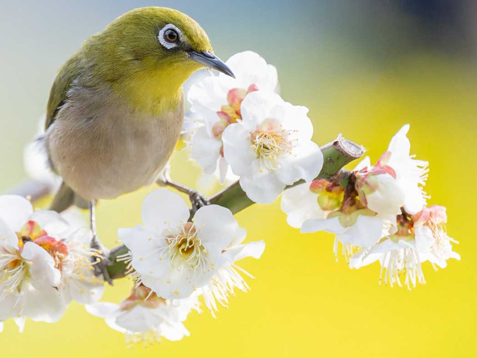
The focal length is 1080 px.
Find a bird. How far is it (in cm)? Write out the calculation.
Position in the image: (123, 107)
Opposite edges: (63, 209), (173, 8)
Size in pixels = sqrt((173 - 63)^2 + (209 - 8)^2) = 229 px
True size: about 6.2 cm
Depth = focal length * true size / size in pixels = 1080 * 6.2 / 229 = 29.2 cm
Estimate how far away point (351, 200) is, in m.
0.22
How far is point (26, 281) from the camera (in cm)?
23.0
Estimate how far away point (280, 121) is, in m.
0.22
